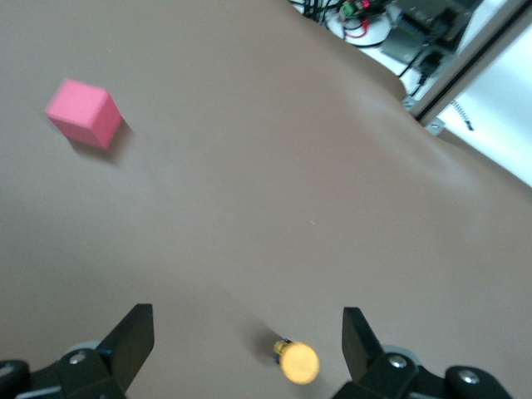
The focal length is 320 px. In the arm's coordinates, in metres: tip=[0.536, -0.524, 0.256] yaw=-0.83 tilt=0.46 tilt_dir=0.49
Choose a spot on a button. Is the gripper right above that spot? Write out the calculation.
Button: at (298, 362)
Where the gripper would land: (237, 323)
Gap right in the image ~ 0.060 m
Gap up in the image ~ -0.038 m
Image right, in the arm's axes = (cos(yaw), sin(yaw)) = (cos(-0.83), sin(-0.83)) = (0.675, -0.738)
Image up, in the arm's axes = (-sin(yaw), cos(yaw)) = (0.738, 0.675)
Move = gap right * image right + gap up * image up = 0.060 * (0.675, -0.738) + (-0.038) * (0.738, 0.675) = (0.012, -0.070) m
New position = tip + move = (0.536, -0.524) + (0.012, -0.070) = (0.548, -0.594) m
Length of the move = sqrt(0.012**2 + (-0.070)**2) = 0.071 m
Lined up (within 0.02 m)? 0.071 >= 0.02, so no
